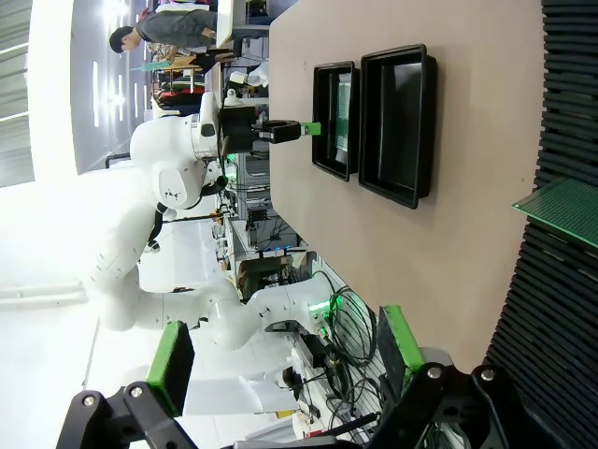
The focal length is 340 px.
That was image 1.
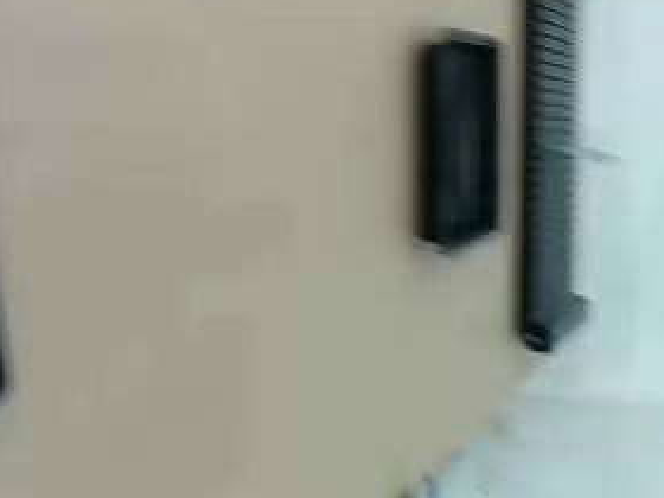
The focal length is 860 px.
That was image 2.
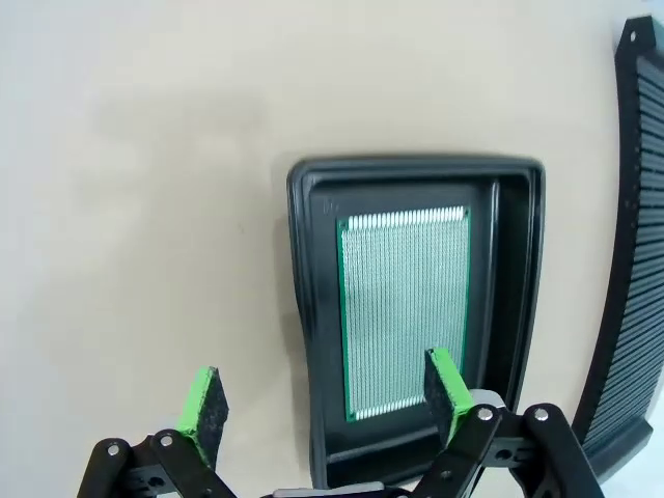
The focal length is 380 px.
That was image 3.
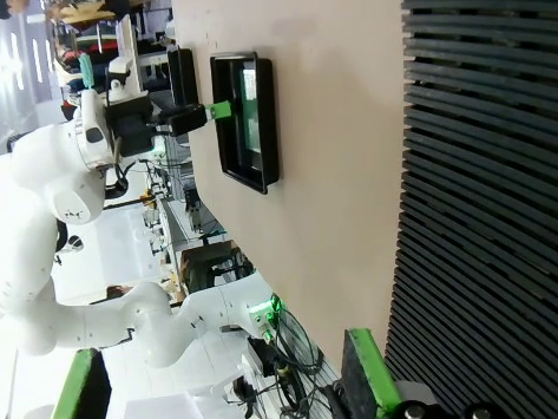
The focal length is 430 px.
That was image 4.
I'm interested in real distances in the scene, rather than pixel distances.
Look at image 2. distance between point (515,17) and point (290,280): 1.6 ft
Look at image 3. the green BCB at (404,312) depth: 0.7 ft
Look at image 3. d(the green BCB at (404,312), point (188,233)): 0.4 ft
